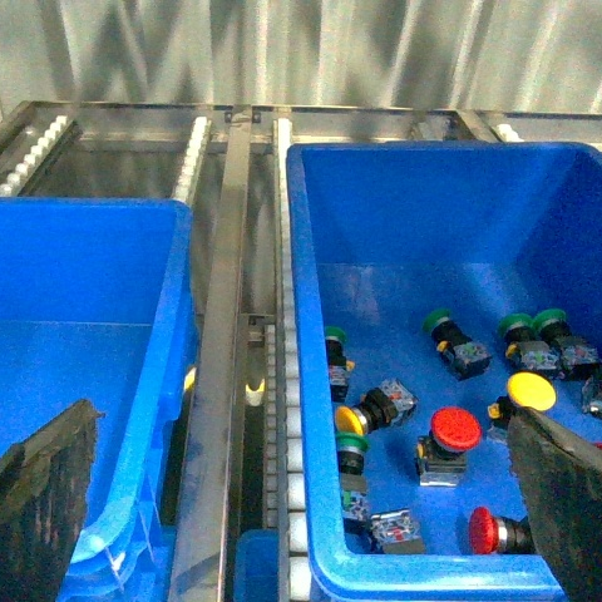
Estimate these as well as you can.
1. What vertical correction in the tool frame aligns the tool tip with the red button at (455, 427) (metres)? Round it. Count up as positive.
-0.23
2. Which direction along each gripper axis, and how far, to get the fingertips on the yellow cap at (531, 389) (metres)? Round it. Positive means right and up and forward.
(0.25, -0.23, 0.28)
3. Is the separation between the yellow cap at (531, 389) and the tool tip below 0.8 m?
yes
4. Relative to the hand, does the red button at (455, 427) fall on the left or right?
right
